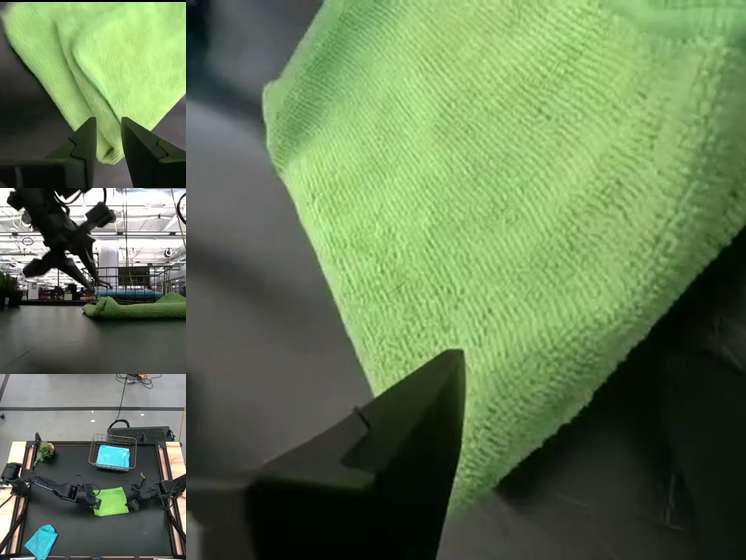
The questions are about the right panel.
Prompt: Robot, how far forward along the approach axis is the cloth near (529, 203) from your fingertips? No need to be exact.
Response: 3 centimeters

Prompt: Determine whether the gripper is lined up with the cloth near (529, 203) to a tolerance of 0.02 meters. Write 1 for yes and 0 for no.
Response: 0

